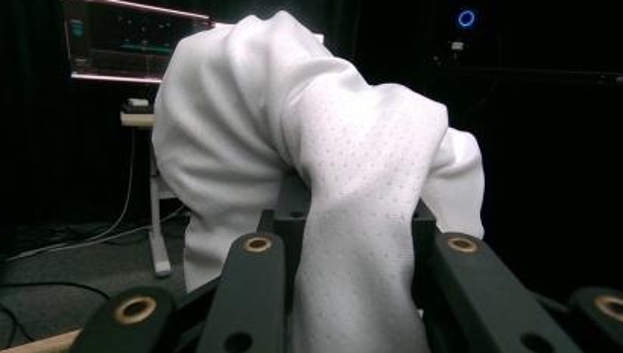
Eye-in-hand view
Comparing how far pixel [297, 89] and pixel [394, 341] are from the camera, the nearer is pixel [394, 341].
In this image, the depth of pixel [8, 92] is roughly 56.9 inches.
From the viewpoint of this photo, pixel [461, 311] is 2.4 inches away.
The depth of pixel [412, 335] is 3.0 inches.
From the lens, pixel [245, 70] is about 4.3 inches away.
In this image, the depth of pixel [324, 193] is roughly 3.3 inches.
